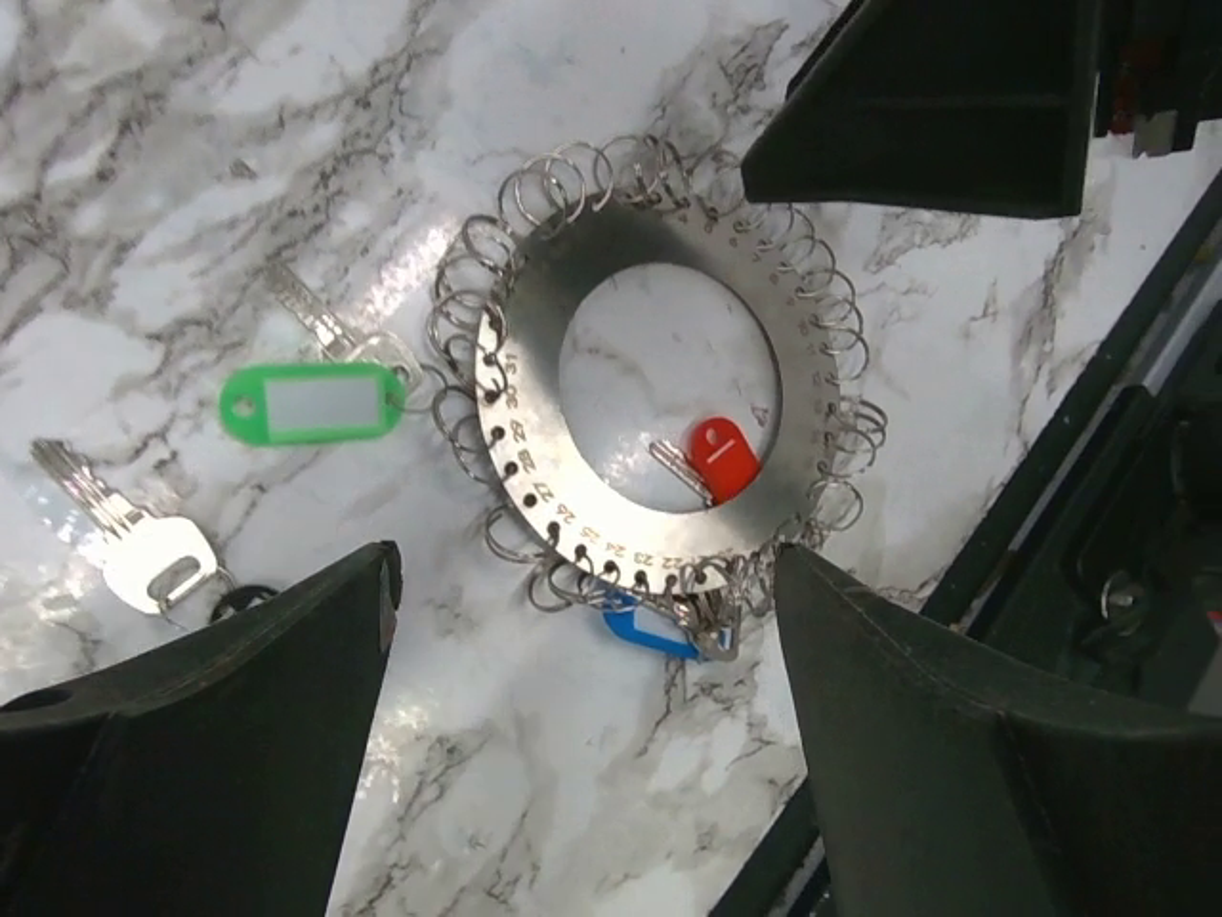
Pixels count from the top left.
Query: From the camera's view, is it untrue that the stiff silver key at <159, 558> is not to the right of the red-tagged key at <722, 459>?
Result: no
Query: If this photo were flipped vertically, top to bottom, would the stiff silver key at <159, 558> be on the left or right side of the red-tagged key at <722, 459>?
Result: left
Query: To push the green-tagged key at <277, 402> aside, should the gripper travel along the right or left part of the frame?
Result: left
